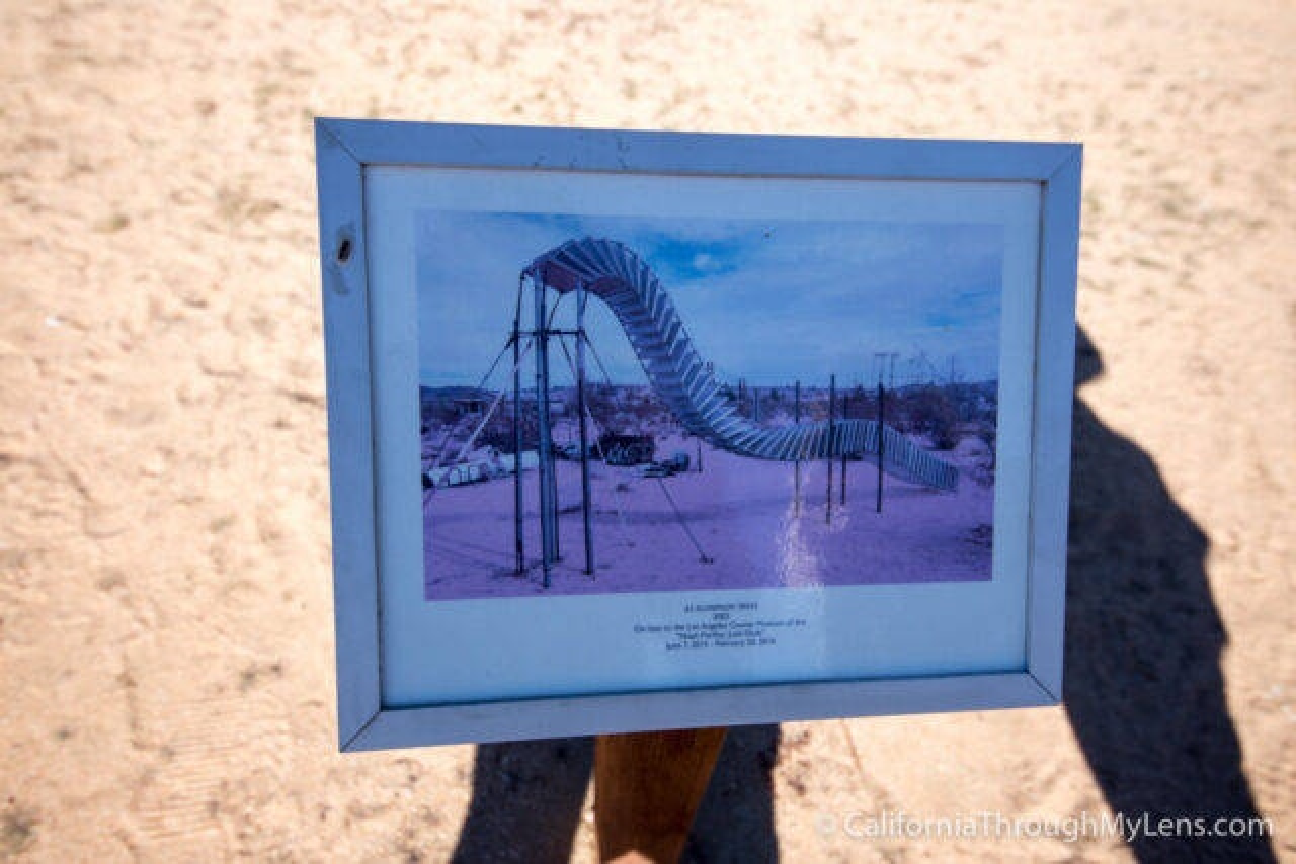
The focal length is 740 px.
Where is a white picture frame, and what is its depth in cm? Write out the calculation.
Pixel: (669, 162)
Edge pixels: (329, 436), (1070, 393)
Size in the image = √((1070 - 329)² + (436 - 393)²) = 742 px
Actual size ≈ 30.1 cm
Depth = focal length · actual size / size in the image = 740 · 30.1 / 742 = 30.0 cm
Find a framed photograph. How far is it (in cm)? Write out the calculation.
Pixel: (693, 429)
Edge pixels: (329, 436), (1070, 411)
Size in the image = √((1070 - 329)² + (436 - 411)²) = 741 px
Actual size ≈ 31.3 cm
Depth = focal length · actual size / size in the image = 740 · 31.3 / 741 = 31.3 cm
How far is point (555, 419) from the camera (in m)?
0.315
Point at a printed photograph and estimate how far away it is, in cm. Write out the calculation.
Pixel: (705, 401)
Edge pixels: (422, 405), (997, 397)
Size in the image = √((997 - 422)² + (405 - 397)²) = 575 px
Actual size ≈ 24.4 cm
Depth = focal length · actual size / size in the image = 740 · 24.4 / 575 = 31.4 cm
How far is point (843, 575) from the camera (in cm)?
31.9
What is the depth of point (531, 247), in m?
0.299
